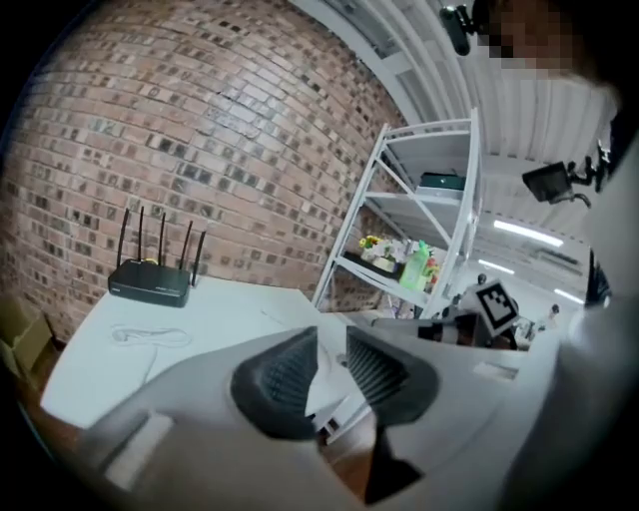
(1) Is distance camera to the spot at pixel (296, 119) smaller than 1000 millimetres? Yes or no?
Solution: Yes.
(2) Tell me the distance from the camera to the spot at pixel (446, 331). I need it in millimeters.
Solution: It's roughly 134 millimetres from the lens.
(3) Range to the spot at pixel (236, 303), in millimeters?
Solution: Approximately 486 millimetres.
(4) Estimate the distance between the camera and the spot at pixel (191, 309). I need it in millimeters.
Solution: Maybe 344 millimetres.
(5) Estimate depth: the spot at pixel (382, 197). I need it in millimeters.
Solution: The camera is 755 millimetres from the spot at pixel (382, 197).
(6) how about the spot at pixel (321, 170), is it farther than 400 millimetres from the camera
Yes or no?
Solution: Yes.
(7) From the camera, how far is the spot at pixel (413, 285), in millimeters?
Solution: 608 millimetres, roughly.
